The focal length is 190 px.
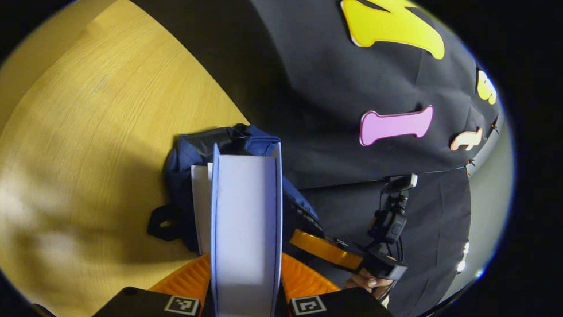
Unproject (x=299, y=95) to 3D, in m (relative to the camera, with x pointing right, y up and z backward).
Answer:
(0.050, 0.179, -0.434)

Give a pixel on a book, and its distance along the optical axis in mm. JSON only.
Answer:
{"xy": [247, 243], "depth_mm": 95}

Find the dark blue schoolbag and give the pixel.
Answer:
[193,153]

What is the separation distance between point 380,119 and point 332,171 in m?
0.366

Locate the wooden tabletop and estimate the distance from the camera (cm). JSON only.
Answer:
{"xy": [100, 139], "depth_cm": 14.2}

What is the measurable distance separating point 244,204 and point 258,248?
0.032 m

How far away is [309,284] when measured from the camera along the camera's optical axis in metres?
0.085

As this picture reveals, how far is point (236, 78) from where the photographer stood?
1.205 feet

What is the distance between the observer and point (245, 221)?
100mm

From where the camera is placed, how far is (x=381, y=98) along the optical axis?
16.94 inches

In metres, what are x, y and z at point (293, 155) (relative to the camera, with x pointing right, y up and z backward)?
(0.047, 0.014, -0.703)

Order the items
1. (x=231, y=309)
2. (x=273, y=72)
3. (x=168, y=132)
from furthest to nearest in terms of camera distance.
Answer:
(x=273, y=72) → (x=168, y=132) → (x=231, y=309)

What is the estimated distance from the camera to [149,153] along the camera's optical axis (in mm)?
239

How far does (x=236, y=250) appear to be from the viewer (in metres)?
0.092

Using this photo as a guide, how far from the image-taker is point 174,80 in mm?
272

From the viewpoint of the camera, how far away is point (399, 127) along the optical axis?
52.9 cm

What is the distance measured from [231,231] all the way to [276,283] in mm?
47

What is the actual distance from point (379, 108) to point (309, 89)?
23.0cm

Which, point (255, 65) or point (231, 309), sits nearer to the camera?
point (231, 309)

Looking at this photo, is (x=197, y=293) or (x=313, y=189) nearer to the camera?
(x=197, y=293)
